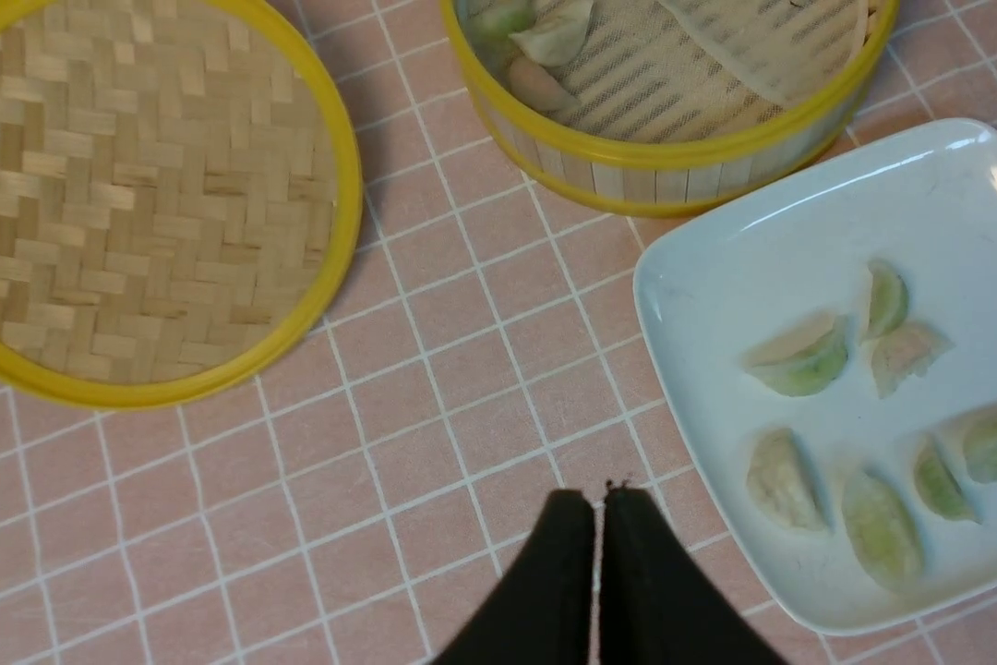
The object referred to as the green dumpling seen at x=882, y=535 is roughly 6 cm long.
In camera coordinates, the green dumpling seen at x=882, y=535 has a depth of 43 cm.
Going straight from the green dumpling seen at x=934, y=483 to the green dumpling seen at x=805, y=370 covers 9 cm.
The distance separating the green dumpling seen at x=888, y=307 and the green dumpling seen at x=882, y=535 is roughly 12 cm.
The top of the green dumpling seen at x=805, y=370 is 2 cm above the work surface.
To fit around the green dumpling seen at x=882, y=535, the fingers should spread 3 cm.
